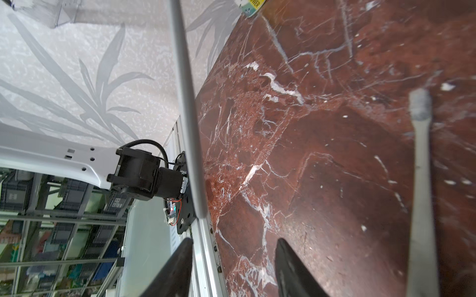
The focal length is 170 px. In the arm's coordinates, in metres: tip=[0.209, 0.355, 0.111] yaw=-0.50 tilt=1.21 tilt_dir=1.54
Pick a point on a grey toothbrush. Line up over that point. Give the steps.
Grey toothbrush: at (422, 281)
Spot straight below the gripper: (320, 248)
Offset right in the image ≈ 0.061 m
Offset up in the image ≈ -0.017 m
Image right, in the arm's axes = (cos(yaw), sin(yaw)) = (cos(-0.50), sin(-0.50)) = (0.878, -0.479)
Image up, in the arm's axes = (-sin(yaw), cos(yaw)) = (0.479, 0.878)
Move = offset right × image right + offset up × image up = 0.061 × (0.878, -0.479) + (-0.017) × (0.479, 0.878) = (0.045, -0.044) m
Target = tip + move = (0.209, 0.355) + (0.045, -0.044) = (0.254, 0.311) m
Distance to move = √(0.045² + (-0.044)²) = 0.063 m
Lined up already (within 0.02 m)? 0.063 ≥ 0.02, so no
